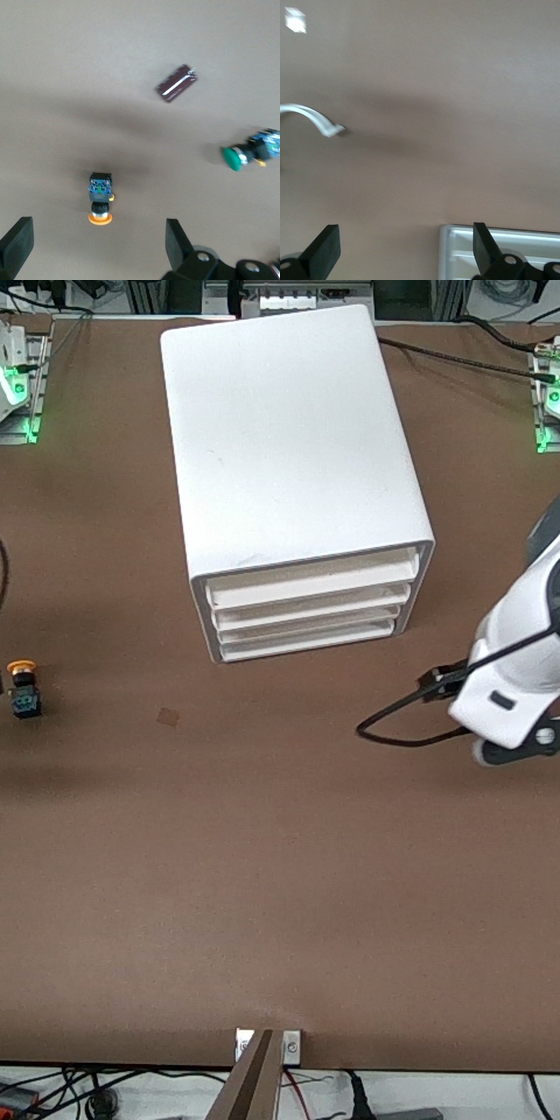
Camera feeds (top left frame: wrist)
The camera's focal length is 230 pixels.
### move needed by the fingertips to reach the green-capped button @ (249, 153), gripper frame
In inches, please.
8.0 in to the right, 0.9 in up and 6.3 in forward to reach the green-capped button @ (249, 153).

